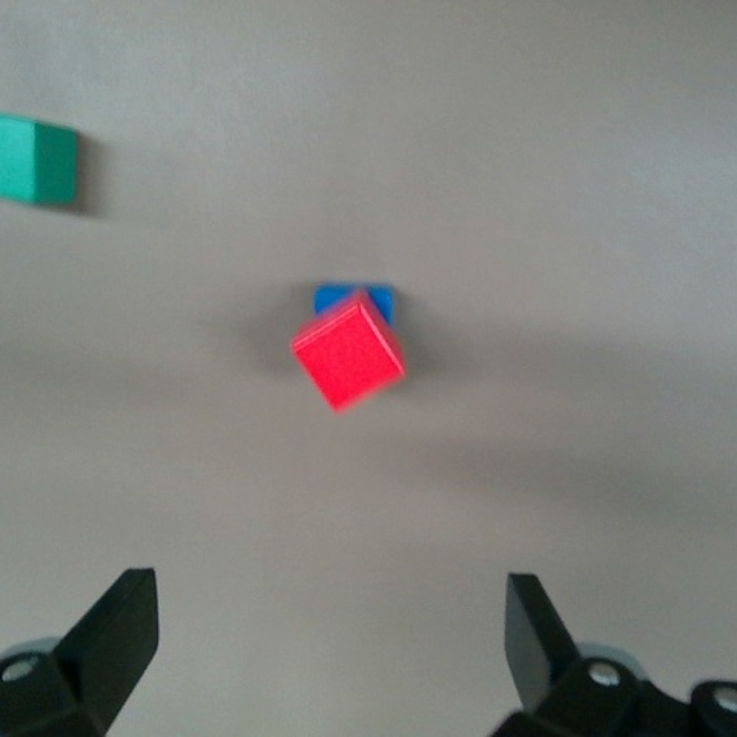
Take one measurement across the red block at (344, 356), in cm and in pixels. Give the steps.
Real size ≈ 5.2 cm
Opposite edges: (312, 377), (389, 328)
Size in the image = √((389 - 312)² + (377 - 328)²) = 91 px
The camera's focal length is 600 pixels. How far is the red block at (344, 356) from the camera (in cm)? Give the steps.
Depth = focal length · real size / size in the image = 600 · 5.2 / 91 = 34.3 cm
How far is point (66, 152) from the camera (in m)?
0.392
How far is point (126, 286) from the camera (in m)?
0.428
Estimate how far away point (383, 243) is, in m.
0.417
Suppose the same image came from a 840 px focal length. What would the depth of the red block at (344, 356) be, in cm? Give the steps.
Depth = focal length · real size / size in the image = 840 · 5.2 / 91 = 48.0 cm
